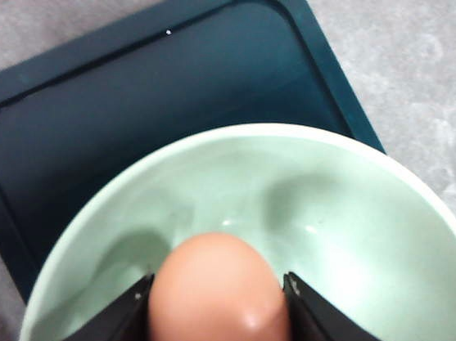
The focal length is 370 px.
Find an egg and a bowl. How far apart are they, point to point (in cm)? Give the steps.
Egg: pixel (220, 322), depth ≈ 9.7 cm
Bowl: pixel (331, 210), depth ≈ 14.0 cm
Difference in the image plane ≈ 5.0 cm
Depth difference = 14.0 - 9.7 = 4.3 cm
Distance = √(difference in the image plane² + depth difference²) = √(5.0² + 4.3²) = 6.6 cm
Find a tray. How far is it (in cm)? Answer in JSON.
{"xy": [45, 130], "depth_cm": 15.6}
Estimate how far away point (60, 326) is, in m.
0.108
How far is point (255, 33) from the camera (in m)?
0.167
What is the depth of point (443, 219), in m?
0.109
